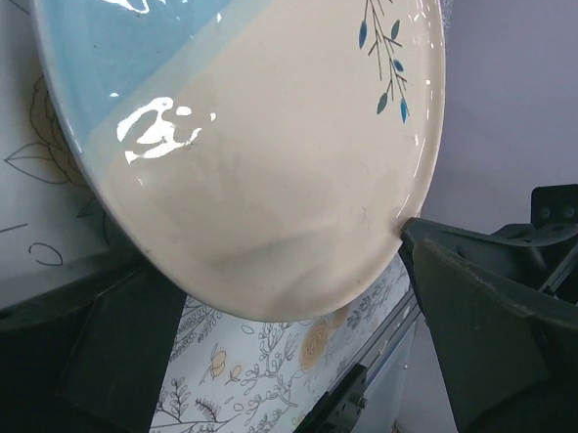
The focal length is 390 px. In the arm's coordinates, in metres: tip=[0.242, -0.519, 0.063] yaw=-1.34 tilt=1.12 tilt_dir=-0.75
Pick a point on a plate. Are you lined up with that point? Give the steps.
Plate: at (250, 108)
Going straight down, the gripper lands at: (279, 242)
Gap right in the image ≈ -0.002 m
Gap up in the image ≈ 0.052 m
Image right, in the arm's axes = (cos(yaw), sin(yaw)) = (cos(-1.34), sin(-1.34)) = (0.229, -0.973)
Image up, in the arm's axes = (-sin(yaw), cos(yaw)) = (0.973, 0.229)
Move = gap right × image right + gap up × image up = -0.002 × (0.229, -0.973) + 0.052 × (0.973, 0.229) = (0.050, 0.014) m
Goal = tip + move = (0.242, -0.519) + (0.050, 0.014) = (0.292, -0.505) m
Length of the move = √(0.050² + 0.014²) = 0.052 m
Lined up (within 0.02 m)? 0.052 ≥ 0.02, so no
